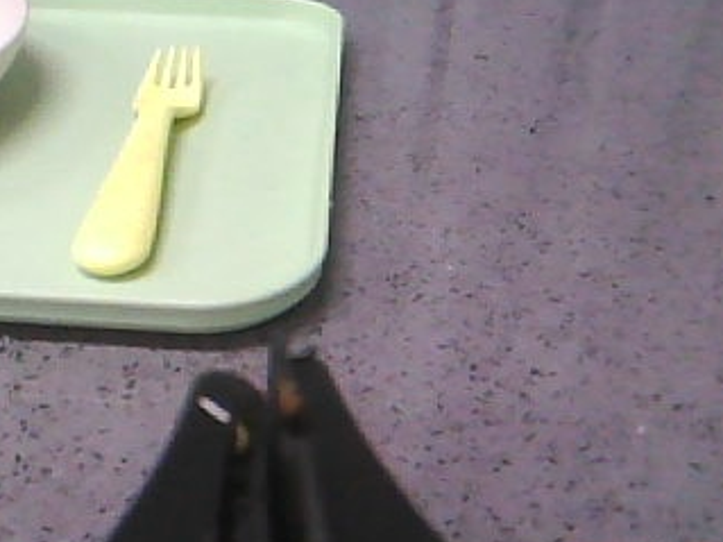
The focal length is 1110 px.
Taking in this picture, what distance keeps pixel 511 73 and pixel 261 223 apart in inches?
6.72

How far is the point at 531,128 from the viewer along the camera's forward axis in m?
0.420

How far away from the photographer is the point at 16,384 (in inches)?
10.64

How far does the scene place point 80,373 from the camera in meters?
0.275

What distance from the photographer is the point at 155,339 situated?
0.952 ft

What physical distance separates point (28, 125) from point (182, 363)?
0.157 metres

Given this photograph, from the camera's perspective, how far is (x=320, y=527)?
8.4 centimetres

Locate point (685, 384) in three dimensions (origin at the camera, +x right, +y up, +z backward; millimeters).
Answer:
(78, -27, -288)

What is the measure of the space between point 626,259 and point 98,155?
17.6cm

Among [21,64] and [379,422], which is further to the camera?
[21,64]

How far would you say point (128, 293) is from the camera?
30.2 cm

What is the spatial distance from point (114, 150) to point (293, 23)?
0.485ft

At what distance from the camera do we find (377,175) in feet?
1.245

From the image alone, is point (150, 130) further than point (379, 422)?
Yes

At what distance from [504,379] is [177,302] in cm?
8.2

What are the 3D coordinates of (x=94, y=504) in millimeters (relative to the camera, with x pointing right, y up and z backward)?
(-56, -49, -238)

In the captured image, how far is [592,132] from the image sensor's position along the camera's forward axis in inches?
16.54

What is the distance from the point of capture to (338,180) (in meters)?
0.375

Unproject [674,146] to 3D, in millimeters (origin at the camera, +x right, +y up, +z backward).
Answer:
(111, 45, -411)

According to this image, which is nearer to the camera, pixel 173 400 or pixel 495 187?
pixel 173 400

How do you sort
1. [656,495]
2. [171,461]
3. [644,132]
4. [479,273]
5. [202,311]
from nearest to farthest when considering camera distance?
1. [171,461]
2. [656,495]
3. [202,311]
4. [479,273]
5. [644,132]

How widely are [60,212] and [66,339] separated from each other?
0.068 metres

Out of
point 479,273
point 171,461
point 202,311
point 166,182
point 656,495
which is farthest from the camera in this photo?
point 166,182
